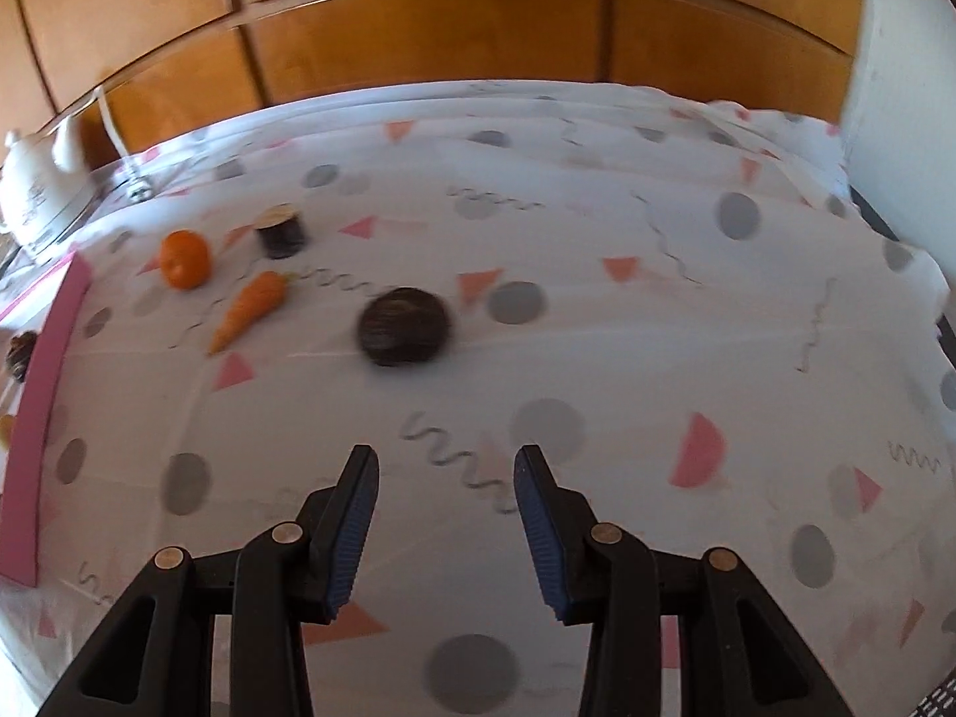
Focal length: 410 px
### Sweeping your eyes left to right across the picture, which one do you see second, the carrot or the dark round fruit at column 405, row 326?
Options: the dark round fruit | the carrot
the dark round fruit

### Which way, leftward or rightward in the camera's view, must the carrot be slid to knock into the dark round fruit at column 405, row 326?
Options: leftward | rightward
rightward

